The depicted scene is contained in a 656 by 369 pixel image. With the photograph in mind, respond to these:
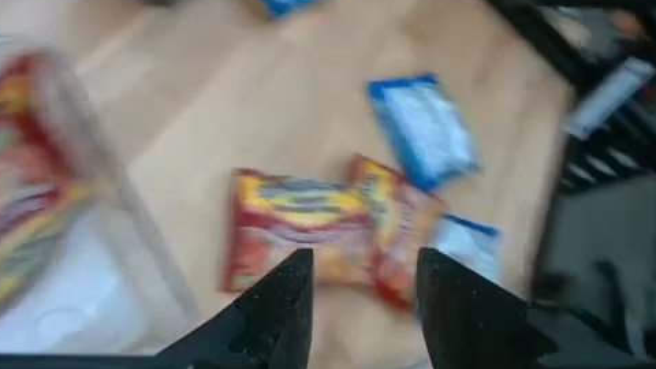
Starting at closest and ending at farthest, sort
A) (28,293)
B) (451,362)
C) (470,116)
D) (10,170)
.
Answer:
(451,362)
(10,170)
(28,293)
(470,116)

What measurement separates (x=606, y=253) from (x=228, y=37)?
2.24 meters

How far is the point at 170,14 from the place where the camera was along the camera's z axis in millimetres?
456

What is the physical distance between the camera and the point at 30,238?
287mm

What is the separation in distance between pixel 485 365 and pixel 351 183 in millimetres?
410

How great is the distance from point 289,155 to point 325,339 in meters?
0.19

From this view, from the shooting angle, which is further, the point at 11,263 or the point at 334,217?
the point at 334,217

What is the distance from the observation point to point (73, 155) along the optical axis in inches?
14.56

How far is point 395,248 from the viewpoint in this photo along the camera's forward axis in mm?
456

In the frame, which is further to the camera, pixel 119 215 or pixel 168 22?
pixel 168 22

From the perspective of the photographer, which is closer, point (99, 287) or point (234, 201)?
point (99, 287)

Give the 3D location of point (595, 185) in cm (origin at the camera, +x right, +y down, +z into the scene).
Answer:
(56.7, 0.1, 94.0)

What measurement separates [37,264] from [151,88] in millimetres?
194

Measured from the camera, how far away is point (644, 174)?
863 millimetres

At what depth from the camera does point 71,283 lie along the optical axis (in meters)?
0.34

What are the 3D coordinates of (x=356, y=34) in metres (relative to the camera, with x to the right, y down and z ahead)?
(0.037, -0.197, 0.583)

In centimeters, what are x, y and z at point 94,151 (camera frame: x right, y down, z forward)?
(-20.2, -2.9, 38.0)

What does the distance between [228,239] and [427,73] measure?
380 millimetres

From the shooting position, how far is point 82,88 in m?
0.39

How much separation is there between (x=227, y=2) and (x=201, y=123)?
0.16 meters

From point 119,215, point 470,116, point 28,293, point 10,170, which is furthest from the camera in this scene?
point 470,116

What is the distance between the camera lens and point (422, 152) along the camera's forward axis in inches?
21.06

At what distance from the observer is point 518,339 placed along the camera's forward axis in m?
0.06
